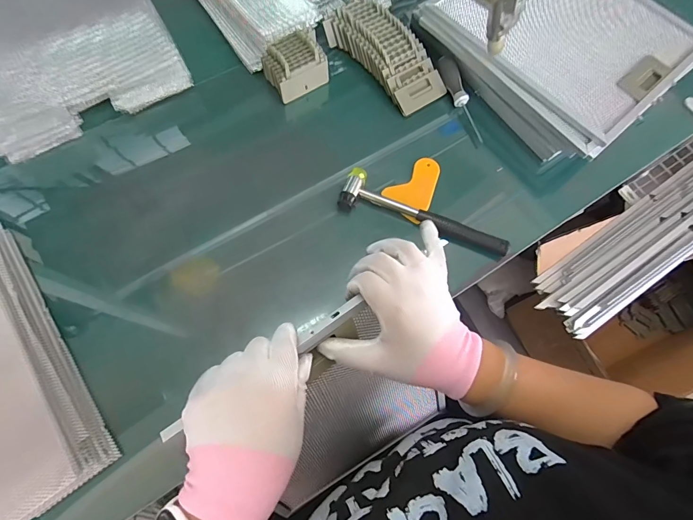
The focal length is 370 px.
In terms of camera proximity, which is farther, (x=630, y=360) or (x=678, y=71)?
(x=630, y=360)

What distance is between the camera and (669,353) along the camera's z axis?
39.71 inches

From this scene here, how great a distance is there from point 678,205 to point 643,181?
89 millimetres

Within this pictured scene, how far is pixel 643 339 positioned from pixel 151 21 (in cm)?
134.1

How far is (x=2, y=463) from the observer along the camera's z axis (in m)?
0.433

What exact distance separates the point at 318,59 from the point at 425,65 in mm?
171

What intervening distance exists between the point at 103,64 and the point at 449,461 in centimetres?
66.5

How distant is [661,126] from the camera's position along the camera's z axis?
679mm

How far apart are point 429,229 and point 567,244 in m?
0.591

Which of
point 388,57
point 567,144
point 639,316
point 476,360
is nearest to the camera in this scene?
point 476,360

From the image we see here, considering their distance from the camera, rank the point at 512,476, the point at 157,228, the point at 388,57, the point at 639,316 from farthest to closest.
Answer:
the point at 639,316, the point at 157,228, the point at 388,57, the point at 512,476

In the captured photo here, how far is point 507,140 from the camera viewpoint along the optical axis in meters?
0.606

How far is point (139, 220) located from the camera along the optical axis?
887 millimetres

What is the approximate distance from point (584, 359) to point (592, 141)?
47.9 cm

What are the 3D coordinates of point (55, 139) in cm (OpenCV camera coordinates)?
(-41.8, -17.3, 53.5)

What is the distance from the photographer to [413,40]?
591 mm

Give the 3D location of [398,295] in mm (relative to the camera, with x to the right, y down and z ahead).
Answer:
(45, 31, 323)

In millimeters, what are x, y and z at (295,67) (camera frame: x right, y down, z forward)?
(-76, -286, 553)

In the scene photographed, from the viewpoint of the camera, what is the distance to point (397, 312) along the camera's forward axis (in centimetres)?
31.9

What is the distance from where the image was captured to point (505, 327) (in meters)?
1.223

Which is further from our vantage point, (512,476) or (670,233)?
(670,233)

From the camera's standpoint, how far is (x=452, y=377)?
0.331 meters

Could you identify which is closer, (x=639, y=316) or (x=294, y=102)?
(x=294, y=102)
